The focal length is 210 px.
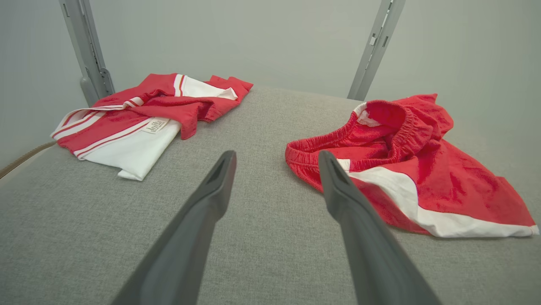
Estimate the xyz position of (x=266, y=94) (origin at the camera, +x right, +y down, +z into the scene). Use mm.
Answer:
(-7, -112, 453)

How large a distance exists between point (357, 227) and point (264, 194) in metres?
0.174

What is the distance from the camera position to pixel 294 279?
0.180m

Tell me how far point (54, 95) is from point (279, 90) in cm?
65.3

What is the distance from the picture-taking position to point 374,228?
0.209ft

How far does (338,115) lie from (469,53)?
712mm

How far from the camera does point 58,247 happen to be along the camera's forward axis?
169 millimetres

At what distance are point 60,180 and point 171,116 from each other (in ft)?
0.464

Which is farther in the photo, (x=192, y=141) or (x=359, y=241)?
(x=192, y=141)

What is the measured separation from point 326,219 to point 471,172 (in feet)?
0.698

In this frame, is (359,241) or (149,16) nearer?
(359,241)

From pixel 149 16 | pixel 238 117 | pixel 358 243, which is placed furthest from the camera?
pixel 149 16

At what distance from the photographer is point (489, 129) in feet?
1.622

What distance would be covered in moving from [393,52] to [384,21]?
0.116m

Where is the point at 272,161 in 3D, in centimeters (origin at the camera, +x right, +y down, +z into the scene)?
(0.3, 2.1, 27.4)

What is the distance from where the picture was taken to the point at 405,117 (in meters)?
0.268

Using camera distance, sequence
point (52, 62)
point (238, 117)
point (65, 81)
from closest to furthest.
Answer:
point (238, 117) → point (52, 62) → point (65, 81)

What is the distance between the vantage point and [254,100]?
416 millimetres

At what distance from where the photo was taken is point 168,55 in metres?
0.763

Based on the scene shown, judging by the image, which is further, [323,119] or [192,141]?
[323,119]

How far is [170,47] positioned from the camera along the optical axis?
29.40 inches

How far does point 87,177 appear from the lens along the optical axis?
8.77 inches

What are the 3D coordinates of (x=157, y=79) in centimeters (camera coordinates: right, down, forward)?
(-21.9, -12.8, 39.3)
